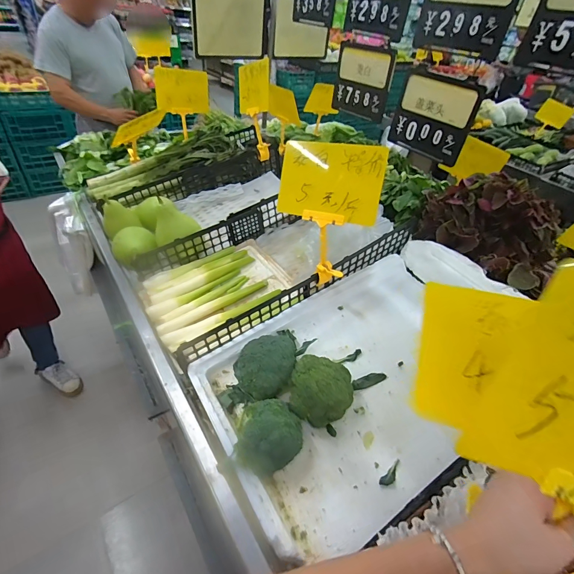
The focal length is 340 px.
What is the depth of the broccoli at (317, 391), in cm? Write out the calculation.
Edges: (321, 356), (321, 427)
Physical span: about 12.0 cm
Span in pixels = 427 - 356 = 71 px
Depth = focal length * physical span / span in pixels = 340 * 12.0 / 71 = 57.5 cm
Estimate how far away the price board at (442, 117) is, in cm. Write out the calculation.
Edges: (449, 76), (418, 153)
Physical span: about 22.3 cm
Span in pixels = sqrt((449 - 418)^2 + (153 - 76)^2) = 83 px
Depth = focal length * physical span / span in pixels = 340 * 22.3 / 83 = 91.3 cm
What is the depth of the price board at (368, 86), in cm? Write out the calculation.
Edges: (371, 46), (358, 116)
Physical span: about 22.6 cm
Span in pixels = sqrt((371 - 358)^2 + (116 - 46)^2) = 71 px
Depth = focal length * physical span / span in pixels = 340 * 22.6 / 71 = 108.2 cm
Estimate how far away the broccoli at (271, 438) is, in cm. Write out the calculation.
Edges: (267, 399), (267, 476)
Physical span: about 12.2 cm
Span in pixels = 476 - 399 = 77 px
Depth = focal length * physical span / span in pixels = 340 * 12.2 / 77 = 53.9 cm
